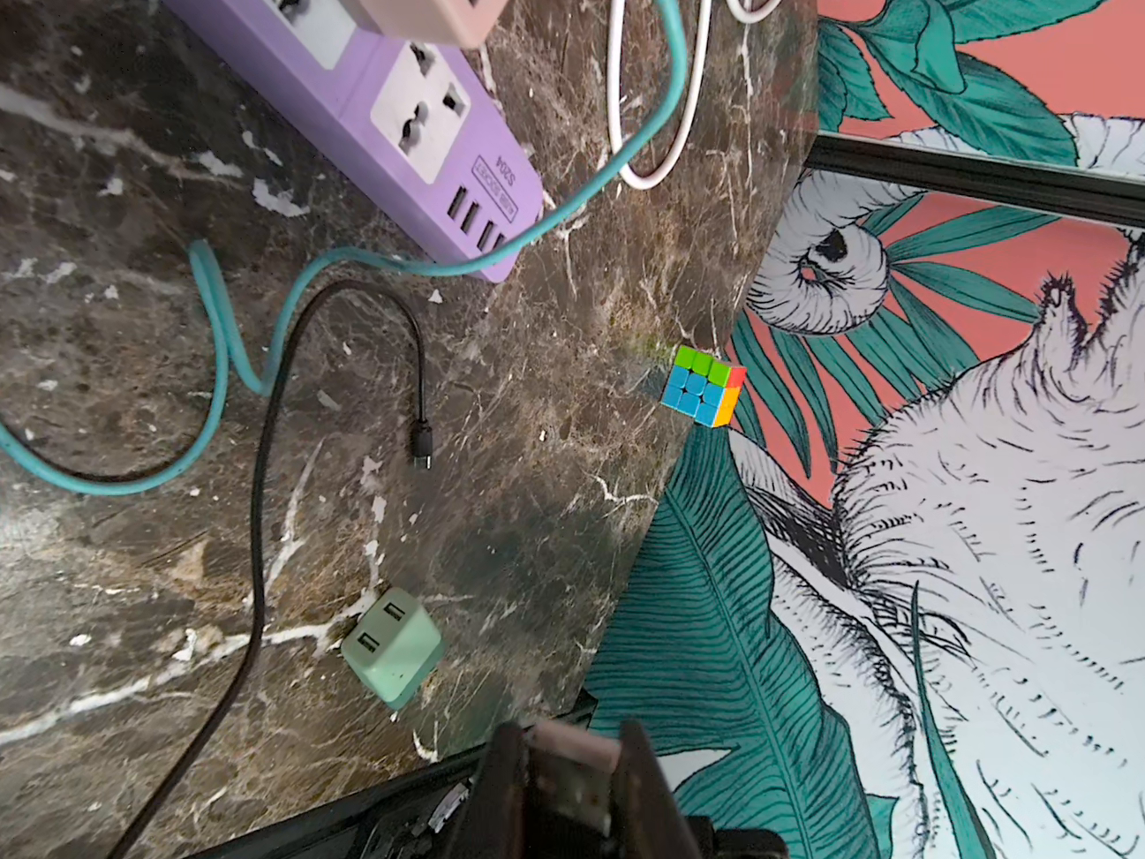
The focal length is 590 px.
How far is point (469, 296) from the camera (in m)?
0.291
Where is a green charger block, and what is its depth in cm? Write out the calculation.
Position in the image: (393, 649)
Opposite edges: (363, 615), (426, 677)
Size in pixels = sqrt((426 - 363)**2 + (677 - 615)**2) = 88 px
True size ~ 4.7 cm
Distance = focal length * true size / size in pixels = 590 * 4.7 / 88 = 31.5 cm
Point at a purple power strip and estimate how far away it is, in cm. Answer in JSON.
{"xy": [457, 215], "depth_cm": 22.4}
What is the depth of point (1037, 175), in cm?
68.0
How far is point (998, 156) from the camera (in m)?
0.692
